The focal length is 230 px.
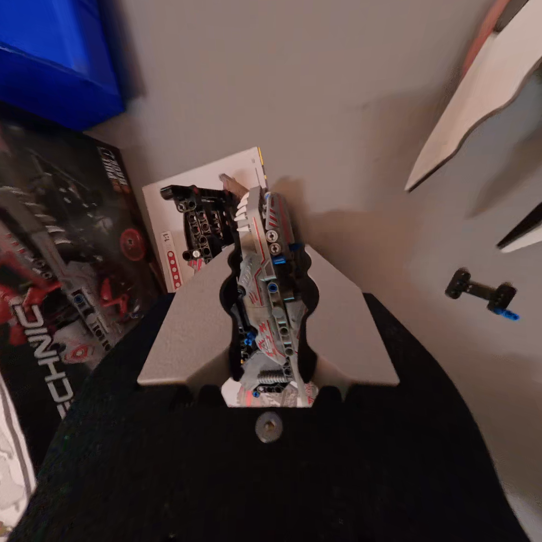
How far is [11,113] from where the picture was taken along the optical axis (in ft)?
0.492

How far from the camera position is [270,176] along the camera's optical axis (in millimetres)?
204

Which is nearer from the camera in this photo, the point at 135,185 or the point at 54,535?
the point at 54,535

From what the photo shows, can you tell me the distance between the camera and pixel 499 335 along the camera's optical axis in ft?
0.606

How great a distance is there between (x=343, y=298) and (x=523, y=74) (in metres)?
0.113

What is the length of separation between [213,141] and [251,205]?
108mm

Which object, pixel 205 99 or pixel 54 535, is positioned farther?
pixel 205 99

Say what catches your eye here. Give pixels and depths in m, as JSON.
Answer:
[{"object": "dark printed set box", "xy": [58, 249], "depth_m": 0.155}, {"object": "blue pin", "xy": [507, 314], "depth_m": 0.165}]

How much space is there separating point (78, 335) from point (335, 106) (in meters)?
0.255

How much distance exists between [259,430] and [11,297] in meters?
0.163

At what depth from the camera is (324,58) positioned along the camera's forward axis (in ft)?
0.589

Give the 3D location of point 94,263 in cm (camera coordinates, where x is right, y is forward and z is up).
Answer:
(-13.7, 17.6, 0.6)

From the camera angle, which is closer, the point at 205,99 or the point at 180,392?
the point at 180,392

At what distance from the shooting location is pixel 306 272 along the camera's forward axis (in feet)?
0.352

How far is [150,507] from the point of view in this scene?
4.0 cm

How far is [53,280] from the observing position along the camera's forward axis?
0.148 metres

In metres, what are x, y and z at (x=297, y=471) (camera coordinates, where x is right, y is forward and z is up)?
(0.005, 0.044, -0.038)

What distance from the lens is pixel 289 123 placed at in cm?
19.3
